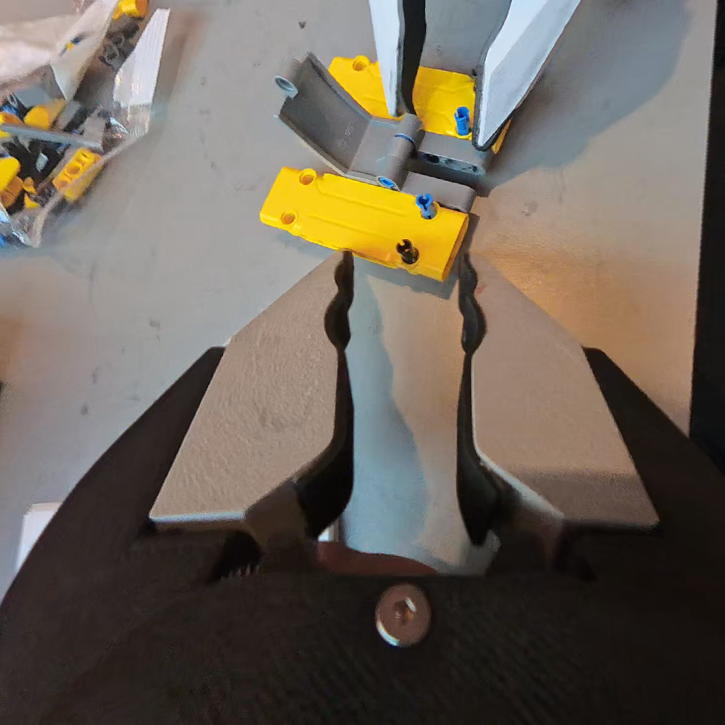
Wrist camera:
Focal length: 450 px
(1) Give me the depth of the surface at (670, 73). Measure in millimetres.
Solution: 132mm.
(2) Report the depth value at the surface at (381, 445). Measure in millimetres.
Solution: 154mm.
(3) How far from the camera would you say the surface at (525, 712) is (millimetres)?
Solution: 47mm.
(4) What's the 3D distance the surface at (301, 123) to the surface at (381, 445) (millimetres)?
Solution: 107mm.
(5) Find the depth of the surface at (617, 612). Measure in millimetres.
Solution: 52mm.
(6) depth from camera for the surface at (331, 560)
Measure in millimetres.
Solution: 153mm.
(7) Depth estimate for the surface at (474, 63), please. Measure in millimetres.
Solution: 156mm.
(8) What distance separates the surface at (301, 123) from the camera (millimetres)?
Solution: 137mm.
